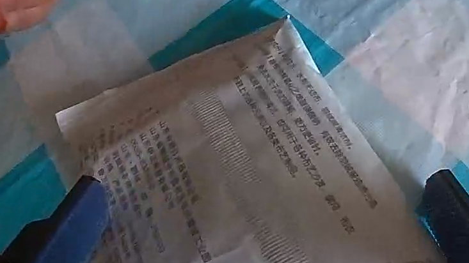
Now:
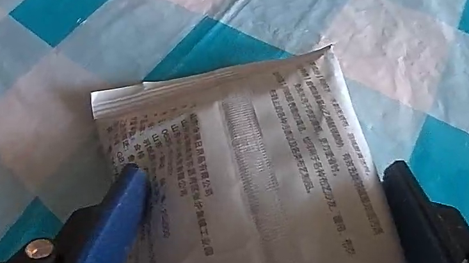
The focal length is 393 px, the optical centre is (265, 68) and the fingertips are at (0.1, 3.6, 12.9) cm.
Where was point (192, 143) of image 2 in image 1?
[168, 151]
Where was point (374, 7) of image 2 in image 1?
[444, 10]
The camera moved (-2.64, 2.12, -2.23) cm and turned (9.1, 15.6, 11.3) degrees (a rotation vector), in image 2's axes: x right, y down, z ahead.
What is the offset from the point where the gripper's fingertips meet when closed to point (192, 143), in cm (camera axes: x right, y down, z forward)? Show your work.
In image 1: (168, 151)
Lens distortion: small
Corrected for the turn = (168, 151) rotated by (-9.1, -15.6, -11.3) degrees = (63, 265)
Shift in x = 63 - 192 = -129 px
Pixels from centre = 63 - 265 = -202 px
Depth = (focal length × move right - pixels from centre × move ahead) / shift = (393 × (-2.64) - (-202) × (-2.23)) / (-129) = (-1037.52 - 450.46) / (-129) = -1487.98 / (-129) = 11.5 cm
Right of the camera = (x - centre x) × depth / focal length = (192 - 265) × 11.5 / 393 = -2.1 cm
Down from the camera = (y - centre y) × depth / focal length = (143 - 68) × 11.5 / 393 = 2.2 cm
Offset = (right, down, depth) - fingertips = (-2.1, 2.2, 11.5) - (0.1, 3.6, 12.9) = (-2.2, -1.4, -1.4) cm
Between the fingers? maybe
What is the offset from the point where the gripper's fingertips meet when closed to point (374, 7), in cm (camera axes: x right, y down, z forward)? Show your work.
In image 1: (444, 10)
Lens distortion: too large to triangulate
Depth ≈ 18.7 cm
Right of the camera ≈ 5.4 cm
Down from the camera ≈ -3.0 cm
Offset = (right, down, depth) - fingertips = (5.4, -3.0, 18.7) - (0.1, 3.6, 12.9) = (5.3, -6.6, 5.8) cm
Between the fingers? no
